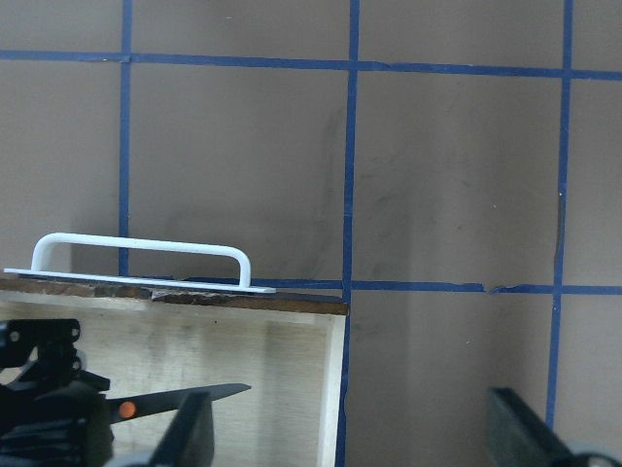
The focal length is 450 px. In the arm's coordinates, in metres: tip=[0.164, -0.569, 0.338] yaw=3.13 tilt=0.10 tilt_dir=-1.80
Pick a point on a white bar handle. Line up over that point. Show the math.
White bar handle: pixel (42, 253)
Going straight down, the gripper lands at: (325, 315)
Offset right in the image ≈ -0.218 m
Offset up in the image ≈ 0.047 m
Image right, in the arm's axes = (cos(yaw), sin(yaw)) = (cos(3.13), sin(3.13)) = (-1.000, 0.012)
Image up, in the arm's axes = (-sin(yaw), cos(yaw)) = (-0.012, -1.000)
Move = offset right × image right + offset up × image up = -0.218 × (-1.000, 0.012) + 0.047 × (-0.012, -1.000) = (0.217, -0.050) m
Goal = tip + move = (0.164, -0.569) + (0.217, -0.050) = (0.381, -0.619) m
Distance to move = √(0.217² + (-0.050)²) = 0.223 m
Lined up to begin with (within 0.02 m)? 0.223 ≥ 0.02, so no
